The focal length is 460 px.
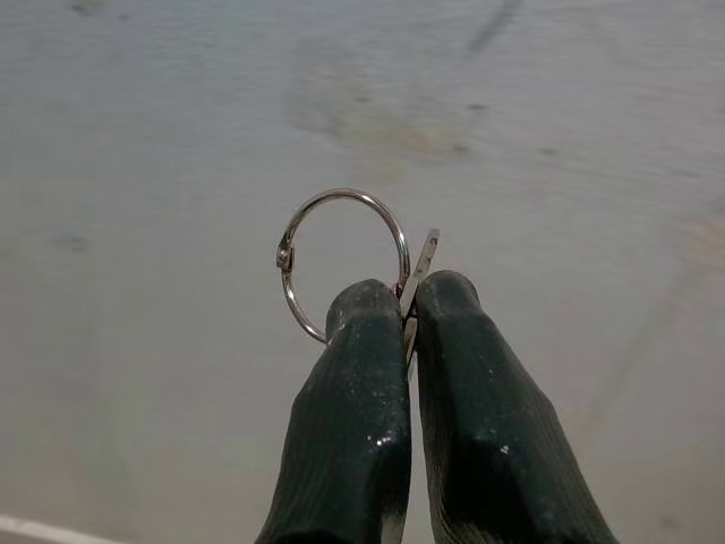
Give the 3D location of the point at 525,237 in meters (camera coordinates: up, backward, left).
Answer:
(0.020, -0.295, -0.105)

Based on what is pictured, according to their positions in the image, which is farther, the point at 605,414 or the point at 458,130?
the point at 605,414

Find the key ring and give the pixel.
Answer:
(341, 263)

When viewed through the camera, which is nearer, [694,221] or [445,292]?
[445,292]

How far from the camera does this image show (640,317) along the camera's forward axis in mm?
315

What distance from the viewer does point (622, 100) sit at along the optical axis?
242mm

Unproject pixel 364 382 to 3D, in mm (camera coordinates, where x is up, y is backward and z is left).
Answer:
(-16, -63, 0)

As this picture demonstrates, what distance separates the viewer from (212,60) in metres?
0.264

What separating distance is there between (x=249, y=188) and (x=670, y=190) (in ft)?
0.853

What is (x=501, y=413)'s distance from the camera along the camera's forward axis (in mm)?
59

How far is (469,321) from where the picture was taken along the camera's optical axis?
7.4 cm

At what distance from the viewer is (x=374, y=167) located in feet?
0.939

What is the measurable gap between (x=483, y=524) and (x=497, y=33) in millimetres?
240

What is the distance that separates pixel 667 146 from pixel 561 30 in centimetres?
9.0

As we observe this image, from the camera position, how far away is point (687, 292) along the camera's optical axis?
0.985ft

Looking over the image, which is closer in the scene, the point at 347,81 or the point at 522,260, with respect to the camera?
the point at 347,81

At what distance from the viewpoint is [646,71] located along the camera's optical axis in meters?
0.233
